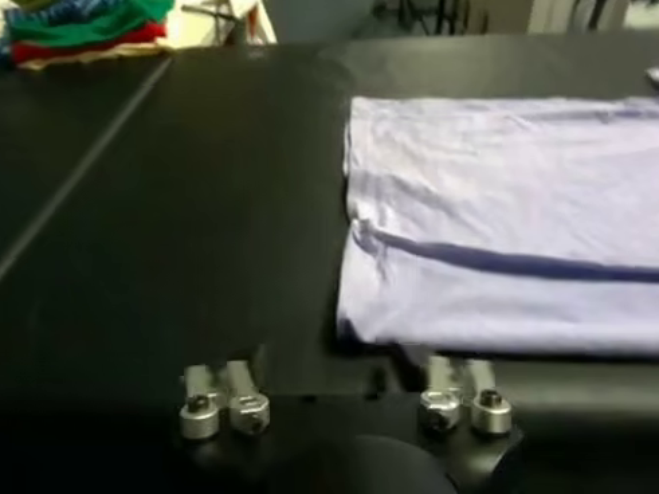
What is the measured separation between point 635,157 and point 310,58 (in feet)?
1.323

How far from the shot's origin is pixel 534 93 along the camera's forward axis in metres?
0.497

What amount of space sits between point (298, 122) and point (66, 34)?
1.402ft

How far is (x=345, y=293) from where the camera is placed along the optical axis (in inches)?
10.87

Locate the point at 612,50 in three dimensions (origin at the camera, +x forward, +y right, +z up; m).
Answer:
(0.577, 0.365, 0.253)

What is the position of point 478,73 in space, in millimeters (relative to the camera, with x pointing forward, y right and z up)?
(543, 181, 212)

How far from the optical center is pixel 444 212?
13.26 inches

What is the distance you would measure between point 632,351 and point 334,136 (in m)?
0.303

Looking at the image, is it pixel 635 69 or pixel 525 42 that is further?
pixel 525 42

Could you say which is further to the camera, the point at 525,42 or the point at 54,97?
the point at 525,42

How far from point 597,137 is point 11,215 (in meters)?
0.529

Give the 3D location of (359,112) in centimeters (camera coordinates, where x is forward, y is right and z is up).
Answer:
(46.8, 3.1, 14.2)

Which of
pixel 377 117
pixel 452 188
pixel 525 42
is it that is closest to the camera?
pixel 452 188

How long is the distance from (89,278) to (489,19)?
65.86 inches

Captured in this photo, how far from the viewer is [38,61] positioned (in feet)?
2.085

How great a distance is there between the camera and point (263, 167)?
405mm

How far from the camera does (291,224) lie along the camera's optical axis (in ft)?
1.113

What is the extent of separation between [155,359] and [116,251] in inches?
4.38

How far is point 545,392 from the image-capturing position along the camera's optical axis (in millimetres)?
229

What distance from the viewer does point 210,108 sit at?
50.3 centimetres

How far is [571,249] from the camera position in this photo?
1.004 ft

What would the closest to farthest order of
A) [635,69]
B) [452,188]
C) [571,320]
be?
[571,320], [452,188], [635,69]

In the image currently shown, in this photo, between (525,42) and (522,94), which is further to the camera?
(525,42)
